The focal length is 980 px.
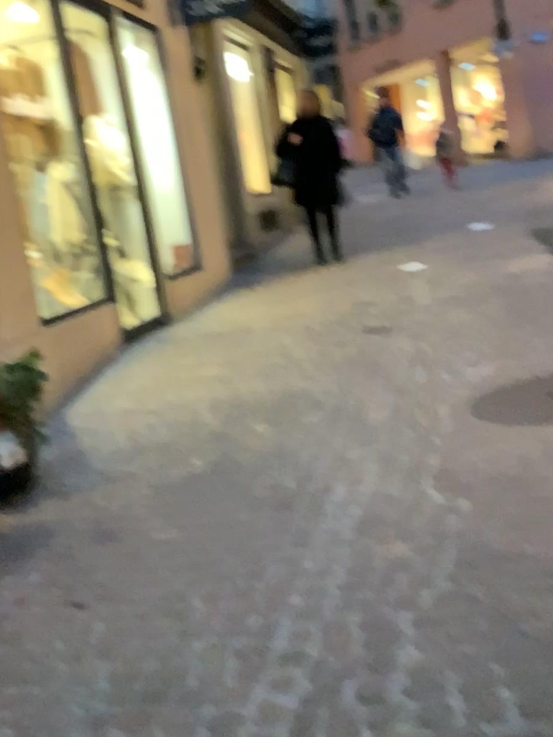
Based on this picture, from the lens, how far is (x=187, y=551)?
132 inches

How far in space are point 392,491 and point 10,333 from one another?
2282mm

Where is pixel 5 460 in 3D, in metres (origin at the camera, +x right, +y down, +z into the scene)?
(-1.12, 0.38, 4.07)

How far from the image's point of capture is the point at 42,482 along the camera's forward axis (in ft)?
14.0

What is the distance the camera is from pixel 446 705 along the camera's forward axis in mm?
2258

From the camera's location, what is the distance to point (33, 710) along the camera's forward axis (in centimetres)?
255

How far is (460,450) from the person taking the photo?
382 centimetres

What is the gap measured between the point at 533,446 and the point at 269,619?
4.52 ft

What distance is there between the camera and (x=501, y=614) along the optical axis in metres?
2.57

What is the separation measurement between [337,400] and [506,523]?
1811 millimetres

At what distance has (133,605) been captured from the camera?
3.02 m

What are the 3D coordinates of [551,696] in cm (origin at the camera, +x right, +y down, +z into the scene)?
(60, 71, 220)

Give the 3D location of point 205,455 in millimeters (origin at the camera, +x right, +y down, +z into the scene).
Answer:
(-310, 379, 4327)

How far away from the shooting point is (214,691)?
250 centimetres

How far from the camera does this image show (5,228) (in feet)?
16.2
